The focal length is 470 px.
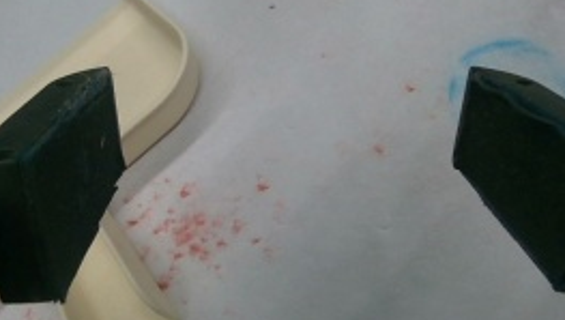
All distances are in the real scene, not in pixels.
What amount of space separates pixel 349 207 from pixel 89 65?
0.523ft

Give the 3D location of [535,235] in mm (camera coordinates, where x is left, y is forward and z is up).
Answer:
(-45, 86, -13)

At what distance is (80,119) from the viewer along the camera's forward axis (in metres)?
0.085

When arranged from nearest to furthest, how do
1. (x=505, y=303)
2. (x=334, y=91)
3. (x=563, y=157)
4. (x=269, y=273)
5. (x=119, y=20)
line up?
(x=563, y=157) → (x=505, y=303) → (x=269, y=273) → (x=334, y=91) → (x=119, y=20)

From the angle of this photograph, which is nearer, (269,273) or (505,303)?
(505,303)

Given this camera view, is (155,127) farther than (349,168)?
Yes

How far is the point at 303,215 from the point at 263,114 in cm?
4.9

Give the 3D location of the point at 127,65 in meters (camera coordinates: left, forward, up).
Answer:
(0.079, 0.231, 0.048)

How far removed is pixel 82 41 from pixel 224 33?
0.280 feet

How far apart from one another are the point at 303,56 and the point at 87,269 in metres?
0.124

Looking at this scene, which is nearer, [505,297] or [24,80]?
[505,297]

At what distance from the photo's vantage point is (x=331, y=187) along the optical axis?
17.1cm

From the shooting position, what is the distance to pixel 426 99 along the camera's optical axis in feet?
0.582

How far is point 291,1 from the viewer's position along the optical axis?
8.78 inches

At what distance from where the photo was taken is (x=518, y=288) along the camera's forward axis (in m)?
0.140

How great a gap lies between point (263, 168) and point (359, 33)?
0.243 ft

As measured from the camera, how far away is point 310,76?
0.198 metres

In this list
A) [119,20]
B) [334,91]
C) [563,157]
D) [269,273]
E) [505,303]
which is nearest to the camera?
[563,157]

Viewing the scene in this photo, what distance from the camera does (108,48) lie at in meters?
0.242

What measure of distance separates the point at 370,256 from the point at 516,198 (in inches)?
2.81

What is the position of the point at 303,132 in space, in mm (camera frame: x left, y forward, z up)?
(-8, 185, 11)

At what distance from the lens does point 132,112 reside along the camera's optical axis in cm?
21.5

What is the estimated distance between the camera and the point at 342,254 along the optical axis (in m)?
0.159
